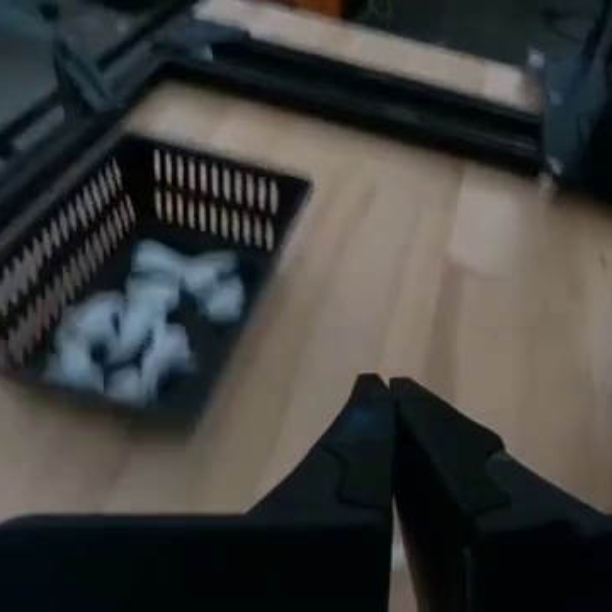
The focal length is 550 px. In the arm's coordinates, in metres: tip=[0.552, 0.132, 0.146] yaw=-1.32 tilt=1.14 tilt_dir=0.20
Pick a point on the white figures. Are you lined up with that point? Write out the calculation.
White figures: pixel (147, 315)
Spot straight below the gripper: below the image
Error right in the image ≈ -0.099 m
Error up in the image ≈ 0.126 m
Image right, in the arm's axes = (cos(yaw), sin(yaw)) = (cos(-1.32), sin(-1.32)) = (0.248, -0.969)
Image up, in the arm's axes = (-sin(yaw), cos(yaw)) = (0.969, 0.248)
Move = error right × image right + error up × image up = -0.099 × (0.248, -0.969) + 0.126 × (0.969, 0.248) = (0.098, 0.127) m
Goal = tip + move = (0.552, 0.132) + (0.098, 0.127) = (0.650, 0.259) m
Length of the move = √(0.098² + 0.127²) = 0.160 m
Lined up (within 0.02 m)? 0.160 ≥ 0.02, so no
